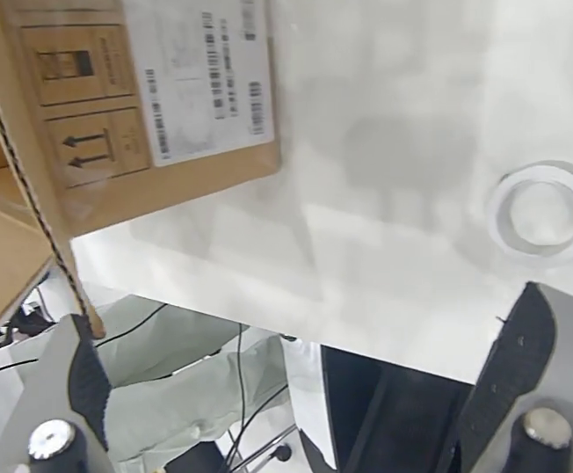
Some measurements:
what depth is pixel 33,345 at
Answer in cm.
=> 81.0
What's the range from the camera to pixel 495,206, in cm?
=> 21.0
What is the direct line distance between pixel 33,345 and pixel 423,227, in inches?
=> 32.9
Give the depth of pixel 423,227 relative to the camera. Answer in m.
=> 0.251
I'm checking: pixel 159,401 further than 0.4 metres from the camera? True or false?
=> true
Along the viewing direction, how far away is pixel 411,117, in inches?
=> 9.4
